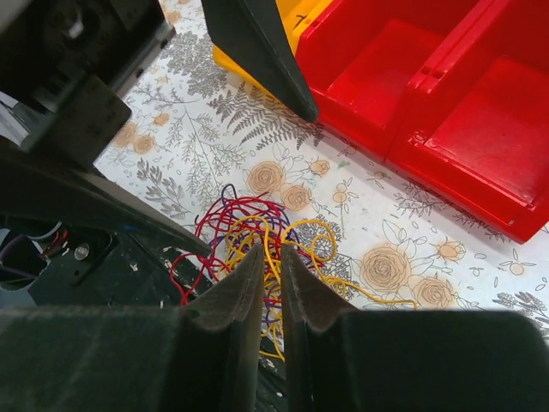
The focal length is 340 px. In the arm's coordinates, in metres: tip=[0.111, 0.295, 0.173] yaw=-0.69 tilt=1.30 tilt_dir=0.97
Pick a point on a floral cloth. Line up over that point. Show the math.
Floral cloth: at (202, 132)
Where the gripper would land: (327, 305)
Error right in the image: about -0.134 m
Error up in the image: about 0.202 m
Image right, in the arm's axes = (cos(yaw), sin(yaw)) = (cos(-0.69), sin(-0.69)) = (0.771, -0.637)
Image up, in the arm's axes = (-sin(yaw), cos(yaw)) = (0.637, 0.771)
Move = error right * image right + error up * image up = -0.134 * (0.771, -0.637) + 0.202 * (0.637, 0.771) = (0.025, 0.241) m
New position = tip + move = (0.111, 0.295) + (0.025, 0.241) = (0.136, 0.536) m
Length of the move = sqrt(0.025^2 + 0.241^2) = 0.242 m
Already lined up (within 0.02 m)? 0.242 >= 0.02, so no
